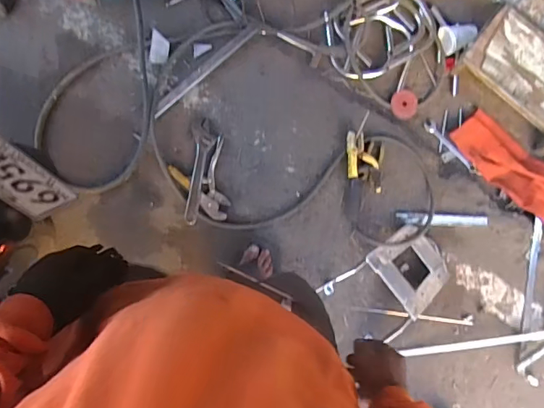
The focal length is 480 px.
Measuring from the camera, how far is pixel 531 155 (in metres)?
1.445

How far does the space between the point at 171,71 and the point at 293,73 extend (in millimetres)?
335

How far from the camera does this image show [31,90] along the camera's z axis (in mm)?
1247

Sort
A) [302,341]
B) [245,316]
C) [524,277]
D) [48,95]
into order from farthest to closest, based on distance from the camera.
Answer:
[524,277]
[48,95]
[302,341]
[245,316]

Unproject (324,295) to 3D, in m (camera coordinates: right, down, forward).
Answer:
(0.145, 0.252, 1.315)

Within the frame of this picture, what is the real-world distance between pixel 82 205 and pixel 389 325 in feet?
2.916

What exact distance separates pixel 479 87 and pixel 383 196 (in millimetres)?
489

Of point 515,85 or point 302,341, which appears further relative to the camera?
point 515,85

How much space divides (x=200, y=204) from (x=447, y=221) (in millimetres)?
701

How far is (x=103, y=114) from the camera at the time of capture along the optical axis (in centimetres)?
126.5

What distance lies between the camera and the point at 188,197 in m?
1.248

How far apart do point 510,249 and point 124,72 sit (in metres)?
1.203

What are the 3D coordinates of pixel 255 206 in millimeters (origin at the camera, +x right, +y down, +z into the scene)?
(-45, 7, 1304)

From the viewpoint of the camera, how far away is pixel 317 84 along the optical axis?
1336 mm

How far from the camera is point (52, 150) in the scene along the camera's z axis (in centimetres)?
124.3

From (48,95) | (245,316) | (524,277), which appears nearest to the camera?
(245,316)

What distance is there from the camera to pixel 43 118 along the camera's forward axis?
4.095 ft

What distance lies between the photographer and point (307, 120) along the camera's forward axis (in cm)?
133.7

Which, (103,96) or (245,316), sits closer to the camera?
(245,316)

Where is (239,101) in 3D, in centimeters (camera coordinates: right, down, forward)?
(-8.9, -28.3, 131.8)

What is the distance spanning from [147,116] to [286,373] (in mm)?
997

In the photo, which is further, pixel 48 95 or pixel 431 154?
pixel 431 154

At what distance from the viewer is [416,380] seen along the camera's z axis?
1321mm
